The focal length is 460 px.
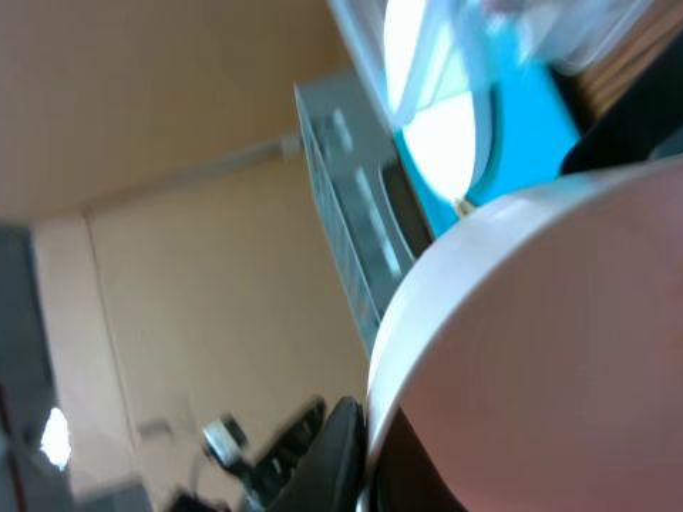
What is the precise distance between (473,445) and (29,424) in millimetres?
2633

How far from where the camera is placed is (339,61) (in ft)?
2.777

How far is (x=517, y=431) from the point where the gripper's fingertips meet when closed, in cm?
4.9

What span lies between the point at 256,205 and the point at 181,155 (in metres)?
0.276

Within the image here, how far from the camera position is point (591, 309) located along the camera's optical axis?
0.103 m

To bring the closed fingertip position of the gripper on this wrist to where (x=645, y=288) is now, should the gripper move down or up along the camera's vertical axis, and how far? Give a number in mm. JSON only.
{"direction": "up", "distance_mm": 27}

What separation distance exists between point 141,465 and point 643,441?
1294mm

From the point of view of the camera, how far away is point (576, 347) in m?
0.108

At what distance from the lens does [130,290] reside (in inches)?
46.36

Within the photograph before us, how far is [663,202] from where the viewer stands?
8.7cm

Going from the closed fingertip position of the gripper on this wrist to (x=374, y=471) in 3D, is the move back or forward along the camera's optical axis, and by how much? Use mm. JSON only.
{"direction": "back", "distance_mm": 25}

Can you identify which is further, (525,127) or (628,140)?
(525,127)

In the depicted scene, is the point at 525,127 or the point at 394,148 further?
the point at 394,148

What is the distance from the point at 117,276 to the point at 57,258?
13.7 centimetres

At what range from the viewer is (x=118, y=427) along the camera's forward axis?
3.820ft

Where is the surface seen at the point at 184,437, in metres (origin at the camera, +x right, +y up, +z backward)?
(-0.399, -0.462, -1.195)

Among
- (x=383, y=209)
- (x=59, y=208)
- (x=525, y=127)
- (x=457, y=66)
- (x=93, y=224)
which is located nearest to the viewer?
(x=457, y=66)

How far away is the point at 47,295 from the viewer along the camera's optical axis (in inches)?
44.40

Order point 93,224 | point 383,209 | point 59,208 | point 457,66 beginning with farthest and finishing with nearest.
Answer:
point 93,224 > point 59,208 > point 383,209 > point 457,66

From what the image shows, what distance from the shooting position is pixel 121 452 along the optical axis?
3.817 feet

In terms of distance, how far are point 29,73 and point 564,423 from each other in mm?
763

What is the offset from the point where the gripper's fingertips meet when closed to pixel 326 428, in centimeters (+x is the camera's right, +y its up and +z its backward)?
(-0.7, 0.5, 1.7)

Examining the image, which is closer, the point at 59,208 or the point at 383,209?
the point at 383,209

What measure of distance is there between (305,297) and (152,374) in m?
0.427

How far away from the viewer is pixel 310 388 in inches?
48.57

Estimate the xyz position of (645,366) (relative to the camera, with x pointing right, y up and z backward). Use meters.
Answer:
(0.075, -0.027, -0.110)

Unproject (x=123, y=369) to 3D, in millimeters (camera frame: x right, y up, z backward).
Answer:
(-542, -281, -1175)
